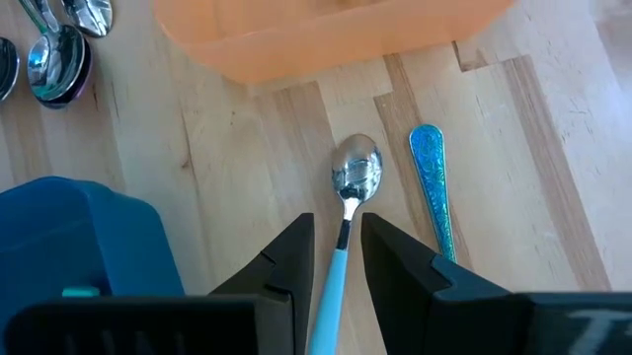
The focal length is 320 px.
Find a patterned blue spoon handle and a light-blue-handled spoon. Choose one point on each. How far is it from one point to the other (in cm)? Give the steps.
Patterned blue spoon handle: pixel (427, 136), depth ≈ 19.2 cm
Light-blue-handled spoon: pixel (356, 164), depth ≈ 19.2 cm
Difference across the image ≈ 4.5 cm
Depth difference = 19.2 − 19.2 = 0.0 cm
Total distance = √(difference across the image² + depth difference²) = √(4.5² + 0.0²) = 4.5 cm
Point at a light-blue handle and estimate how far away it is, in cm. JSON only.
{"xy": [330, 304], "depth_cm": 18.3}
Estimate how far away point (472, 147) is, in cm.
19.4
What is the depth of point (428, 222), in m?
0.19
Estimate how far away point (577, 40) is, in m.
0.20
